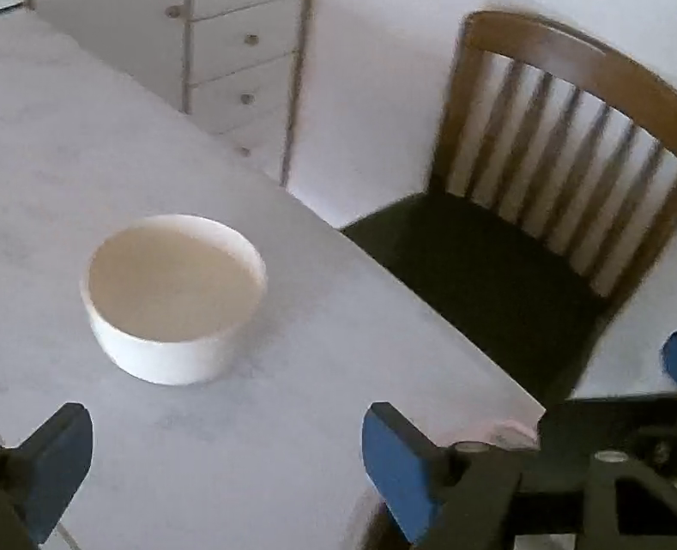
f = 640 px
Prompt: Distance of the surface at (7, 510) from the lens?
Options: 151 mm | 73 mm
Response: 73 mm

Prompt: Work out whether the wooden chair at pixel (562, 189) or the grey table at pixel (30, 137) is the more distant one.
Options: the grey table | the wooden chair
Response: the wooden chair

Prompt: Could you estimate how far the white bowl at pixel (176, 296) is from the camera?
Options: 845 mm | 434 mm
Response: 434 mm

